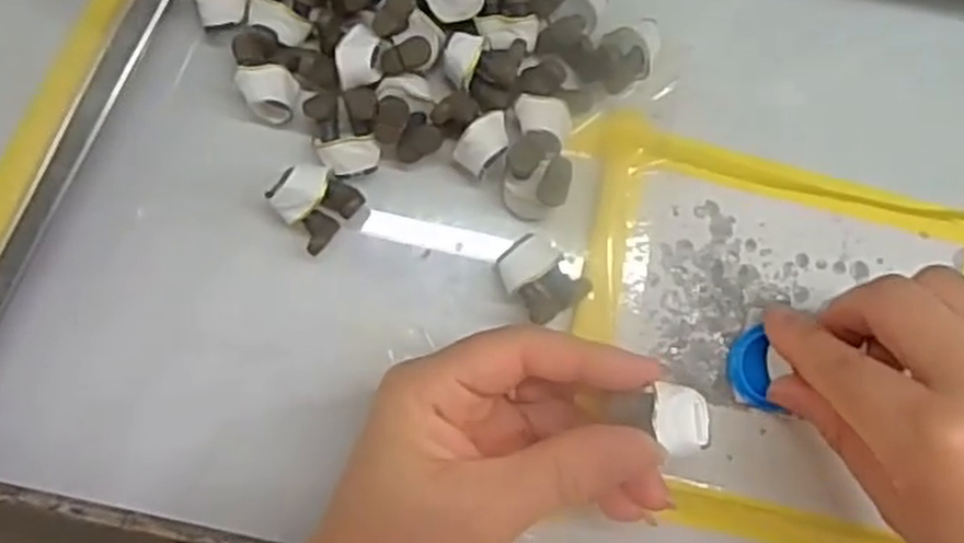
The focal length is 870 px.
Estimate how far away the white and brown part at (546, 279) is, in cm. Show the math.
Edges: (513, 242), (567, 309)
Actual span ≈ 3.0 cm
Span in the image = √((567 - 513)² + (309 - 242)²) = 86 px
Depth = focal length · actual span / span in the image = 870 · 3.0 / 86 = 30.3 cm
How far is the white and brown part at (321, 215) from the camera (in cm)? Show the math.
Edges: (282, 172), (340, 227)
Actual span ≈ 2.7 cm
Span in the image = √((340 - 282)² + (227 - 172)²) = 80 px
Depth = focal length · actual span / span in the image = 870 · 2.7 / 80 = 29.4 cm
